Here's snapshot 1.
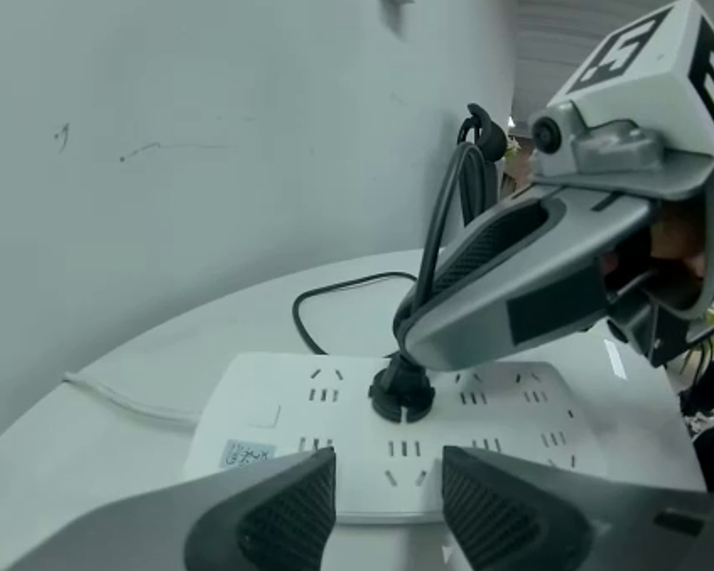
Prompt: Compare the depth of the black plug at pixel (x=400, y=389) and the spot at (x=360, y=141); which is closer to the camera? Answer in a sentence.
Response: The black plug at pixel (x=400, y=389) is closer to the camera.

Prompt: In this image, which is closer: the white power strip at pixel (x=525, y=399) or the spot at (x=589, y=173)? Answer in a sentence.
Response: The closer one is the spot at (x=589, y=173).

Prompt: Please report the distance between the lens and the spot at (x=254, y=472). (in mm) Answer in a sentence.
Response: The camera is 64 millimeters from the spot at (x=254, y=472).

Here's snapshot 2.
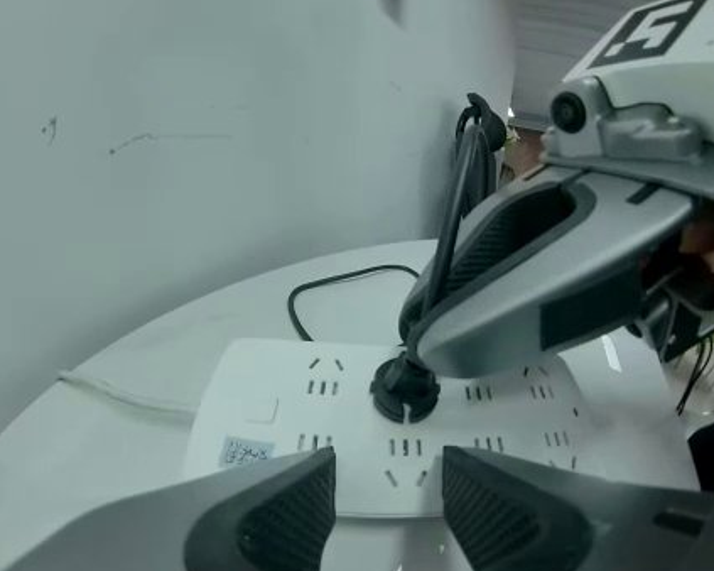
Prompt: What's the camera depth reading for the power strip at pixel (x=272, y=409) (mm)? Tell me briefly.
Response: 114 millimeters.

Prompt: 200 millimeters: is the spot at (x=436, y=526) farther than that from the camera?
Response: no

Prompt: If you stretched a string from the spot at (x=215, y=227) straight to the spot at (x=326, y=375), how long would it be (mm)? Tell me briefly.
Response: Straight line: 276 millimeters.

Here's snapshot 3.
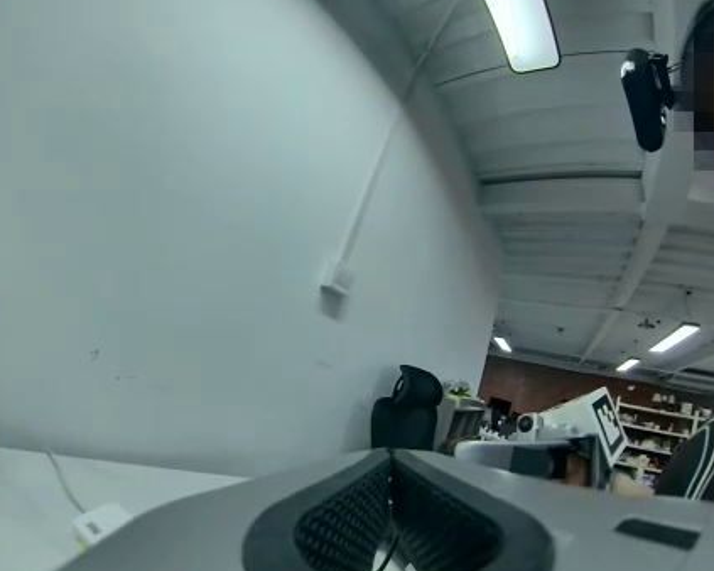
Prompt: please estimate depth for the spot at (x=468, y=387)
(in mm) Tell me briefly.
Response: 1447 millimeters or so.

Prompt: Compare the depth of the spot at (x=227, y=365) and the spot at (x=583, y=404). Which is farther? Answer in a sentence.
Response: The spot at (x=227, y=365) is further.

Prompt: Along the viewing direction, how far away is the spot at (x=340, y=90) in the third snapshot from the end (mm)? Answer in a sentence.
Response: It's about 410 millimeters away.

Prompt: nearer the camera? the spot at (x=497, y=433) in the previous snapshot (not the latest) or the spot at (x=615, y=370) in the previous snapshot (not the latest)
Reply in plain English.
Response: The spot at (x=497, y=433) in the previous snapshot (not the latest), I think.

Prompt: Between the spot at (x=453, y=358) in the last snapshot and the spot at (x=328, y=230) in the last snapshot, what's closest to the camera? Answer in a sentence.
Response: The spot at (x=328, y=230) in the last snapshot is closer to the camera.

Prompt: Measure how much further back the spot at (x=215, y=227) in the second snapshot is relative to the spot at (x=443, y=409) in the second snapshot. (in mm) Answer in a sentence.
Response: The spot at (x=215, y=227) in the second snapshot sits 201 millimeters further back.

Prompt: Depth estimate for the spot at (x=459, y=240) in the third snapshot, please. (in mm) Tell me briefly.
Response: Depth: 1527 millimeters.

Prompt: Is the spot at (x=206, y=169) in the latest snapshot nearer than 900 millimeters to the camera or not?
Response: yes

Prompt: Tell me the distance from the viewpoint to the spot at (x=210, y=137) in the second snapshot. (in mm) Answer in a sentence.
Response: The depth is 272 millimeters.

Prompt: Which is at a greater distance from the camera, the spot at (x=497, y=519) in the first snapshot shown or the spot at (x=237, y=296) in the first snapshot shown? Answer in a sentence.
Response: The spot at (x=237, y=296) in the first snapshot shown is the more distant one.

